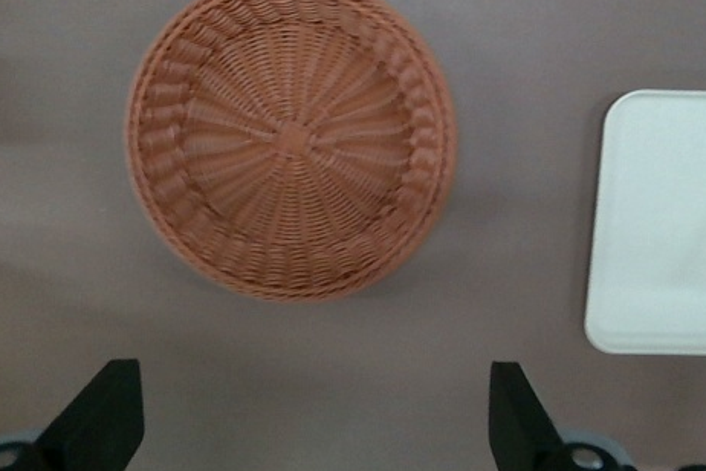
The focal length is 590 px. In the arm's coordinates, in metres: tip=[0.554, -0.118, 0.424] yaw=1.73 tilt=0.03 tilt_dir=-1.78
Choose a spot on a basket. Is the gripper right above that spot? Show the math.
Basket: pixel (291, 124)
Going straight down, the gripper lands at: (362, 167)
Gap right in the image ~ -0.066 m
Gap up in the image ~ 0.042 m
Image right, in the arm's axes = (cos(yaw), sin(yaw)) = (cos(1.73), sin(1.73)) = (-0.159, 0.987)
Image up, in the arm's axes = (-sin(yaw), cos(yaw)) = (-0.987, -0.159)
Move = gap right * image right + gap up * image up = -0.066 * (-0.159, 0.987) + 0.042 * (-0.987, -0.159) = (-0.031, -0.072) m
Goal = tip + move = (0.554, -0.118) + (-0.031, -0.072) = (0.523, -0.190) m
Length of the move = sqrt((-0.031)**2 + (-0.072)**2) = 0.078 m
Lined up (within 0.02 m)? 0.078 >= 0.02, so no
